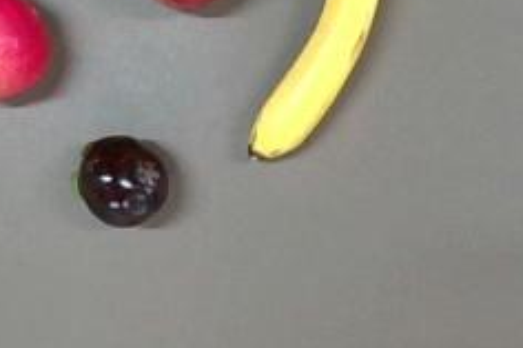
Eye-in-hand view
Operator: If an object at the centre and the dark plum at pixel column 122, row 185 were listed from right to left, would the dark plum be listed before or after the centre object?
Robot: After.
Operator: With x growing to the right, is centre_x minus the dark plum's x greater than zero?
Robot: Yes.
